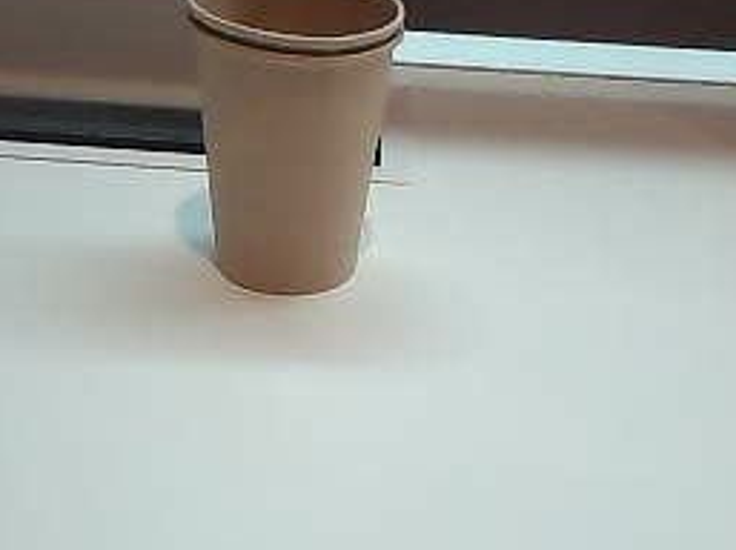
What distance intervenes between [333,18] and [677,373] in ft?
0.572

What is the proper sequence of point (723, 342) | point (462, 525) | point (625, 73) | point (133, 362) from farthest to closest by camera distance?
point (625, 73) > point (723, 342) > point (133, 362) > point (462, 525)

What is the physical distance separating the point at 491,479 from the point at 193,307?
134 millimetres

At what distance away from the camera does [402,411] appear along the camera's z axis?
40.7cm

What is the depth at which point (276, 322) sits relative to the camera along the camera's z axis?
1.476 ft

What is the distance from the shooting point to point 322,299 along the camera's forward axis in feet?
1.531

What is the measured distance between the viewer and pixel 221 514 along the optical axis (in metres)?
0.356

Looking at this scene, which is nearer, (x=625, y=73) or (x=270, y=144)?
(x=270, y=144)

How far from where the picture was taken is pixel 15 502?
13.94 inches

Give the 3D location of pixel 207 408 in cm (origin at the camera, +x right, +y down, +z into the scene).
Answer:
(-5.0, 4.1, 40.2)

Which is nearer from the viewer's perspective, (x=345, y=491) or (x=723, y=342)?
(x=345, y=491)

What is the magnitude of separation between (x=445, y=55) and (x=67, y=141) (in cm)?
21.6

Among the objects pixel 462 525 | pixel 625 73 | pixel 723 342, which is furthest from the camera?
pixel 625 73

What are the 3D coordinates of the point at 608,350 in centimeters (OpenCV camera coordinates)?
(8.3, 2.6, 44.8)

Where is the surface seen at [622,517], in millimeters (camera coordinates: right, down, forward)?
(72, 69, 366)

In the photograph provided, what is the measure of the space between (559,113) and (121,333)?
0.978 ft

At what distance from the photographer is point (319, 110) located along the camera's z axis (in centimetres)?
43.0

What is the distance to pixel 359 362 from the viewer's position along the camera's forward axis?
430 mm

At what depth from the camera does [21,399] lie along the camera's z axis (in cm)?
39.8

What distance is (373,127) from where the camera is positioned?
45.3 cm

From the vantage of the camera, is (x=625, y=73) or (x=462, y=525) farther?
(x=625, y=73)

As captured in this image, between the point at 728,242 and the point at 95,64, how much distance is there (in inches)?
12.42

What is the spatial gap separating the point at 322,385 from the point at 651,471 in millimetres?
106
